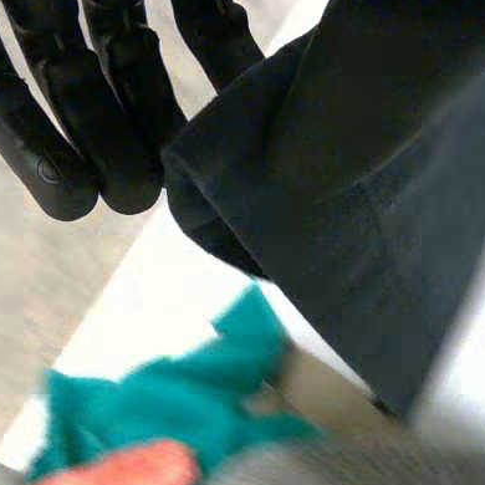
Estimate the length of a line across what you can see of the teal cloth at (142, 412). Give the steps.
Physical size ~ 15.3 cm
Opposite edges: (45, 447), (281, 362)
Size in the image = sqrt((281 - 45)**2 + (447 - 362)**2) = 251 px
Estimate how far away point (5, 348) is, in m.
0.585
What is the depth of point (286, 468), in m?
0.195
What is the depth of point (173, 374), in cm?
28.6
